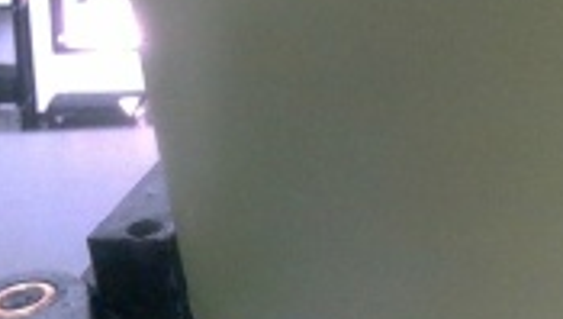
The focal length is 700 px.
How much farther from the viewer is the surface at (114, 272) than the surface at (294, 185)?
About 2.6 centimetres.
Length of the straight line joining the surface at (519, 153) and the surface at (326, 307)?
About 2.2 centimetres.
How far are the surface at (130, 46) and the surface at (458, 182) from each other?
About 160.1 centimetres.
Guess how far the surface at (519, 153) is from the lens.
About 5.1 centimetres.
What's the distance to the surface at (458, 182) from the camera position?
About 5.3 centimetres.
